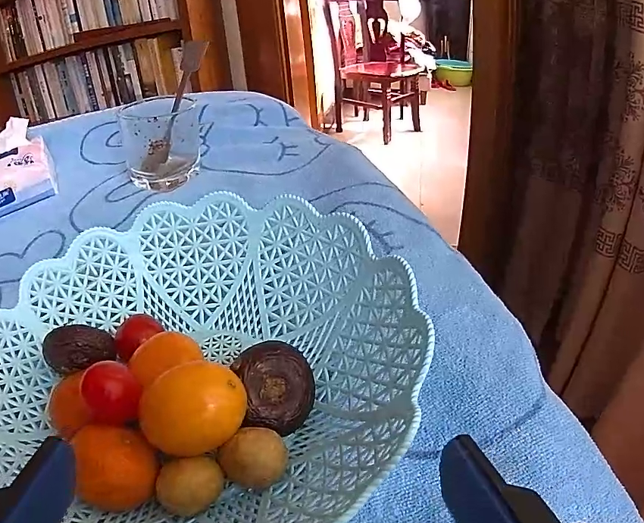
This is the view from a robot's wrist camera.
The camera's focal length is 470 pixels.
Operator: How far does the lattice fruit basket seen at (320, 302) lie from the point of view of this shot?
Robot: 23.4 cm
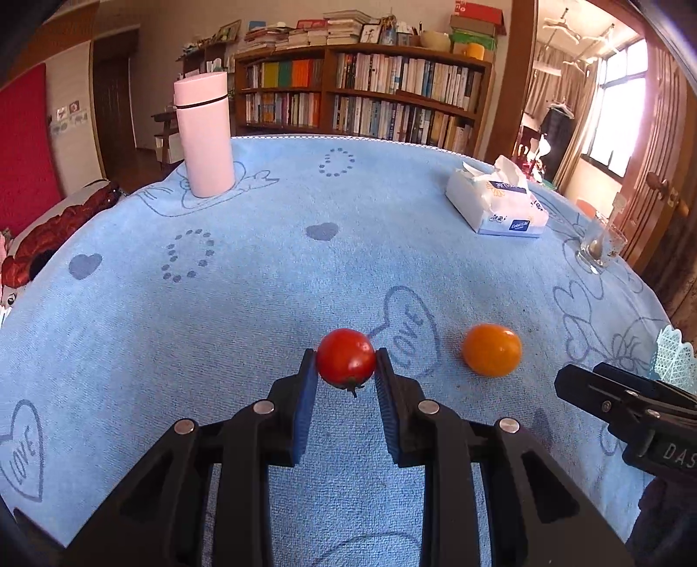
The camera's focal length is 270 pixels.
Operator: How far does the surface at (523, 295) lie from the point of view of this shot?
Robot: 21.7 cm
